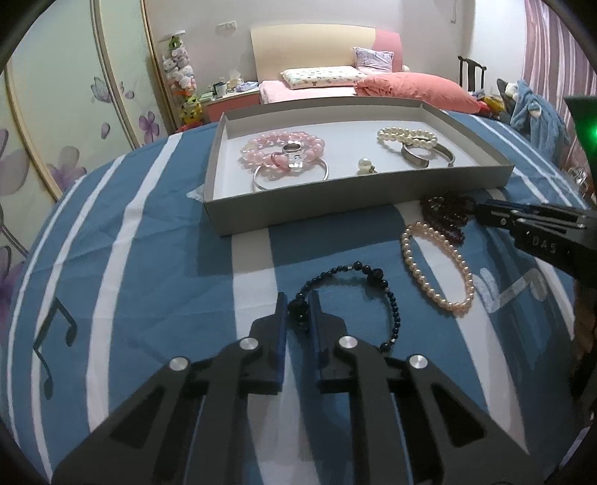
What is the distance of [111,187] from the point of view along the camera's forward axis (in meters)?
0.248

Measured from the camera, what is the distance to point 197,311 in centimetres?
12.8

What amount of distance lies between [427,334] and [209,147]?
1.014ft

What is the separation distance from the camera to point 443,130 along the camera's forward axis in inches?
10.56

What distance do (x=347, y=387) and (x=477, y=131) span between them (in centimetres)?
49.0

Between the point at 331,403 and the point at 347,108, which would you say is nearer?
the point at 331,403

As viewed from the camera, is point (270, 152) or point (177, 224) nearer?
point (177, 224)

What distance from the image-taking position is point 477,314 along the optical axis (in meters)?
0.110

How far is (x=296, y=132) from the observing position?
24.6cm

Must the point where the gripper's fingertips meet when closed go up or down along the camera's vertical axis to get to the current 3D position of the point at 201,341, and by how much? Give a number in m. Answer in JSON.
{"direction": "down", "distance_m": 0.022}

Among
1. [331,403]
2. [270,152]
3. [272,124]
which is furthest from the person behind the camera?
[272,124]

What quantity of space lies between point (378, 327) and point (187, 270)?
0.426 feet

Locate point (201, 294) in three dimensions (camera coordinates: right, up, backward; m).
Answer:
(-0.062, -0.033, -0.136)

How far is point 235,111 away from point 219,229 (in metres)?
0.207

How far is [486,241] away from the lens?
14.5 centimetres

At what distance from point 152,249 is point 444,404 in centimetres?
20.7

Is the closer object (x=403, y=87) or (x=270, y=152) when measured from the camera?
(x=270, y=152)

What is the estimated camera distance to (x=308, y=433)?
83mm

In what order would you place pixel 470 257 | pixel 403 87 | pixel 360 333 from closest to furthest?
pixel 360 333 → pixel 470 257 → pixel 403 87

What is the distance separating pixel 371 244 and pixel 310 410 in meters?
0.111

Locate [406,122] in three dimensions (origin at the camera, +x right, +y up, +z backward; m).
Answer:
(0.170, 0.190, -0.294)

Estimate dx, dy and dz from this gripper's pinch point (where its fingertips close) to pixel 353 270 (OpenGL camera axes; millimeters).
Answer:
(35, 18, -10)

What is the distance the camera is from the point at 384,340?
0.111 m

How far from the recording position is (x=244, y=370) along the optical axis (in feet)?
0.215

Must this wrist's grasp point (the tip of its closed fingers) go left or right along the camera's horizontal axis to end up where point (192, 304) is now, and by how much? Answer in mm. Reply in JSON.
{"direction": "left", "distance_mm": 67}

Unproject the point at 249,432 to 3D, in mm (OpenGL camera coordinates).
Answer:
(-24, -94, -83)

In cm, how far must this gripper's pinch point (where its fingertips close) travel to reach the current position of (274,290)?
1.6
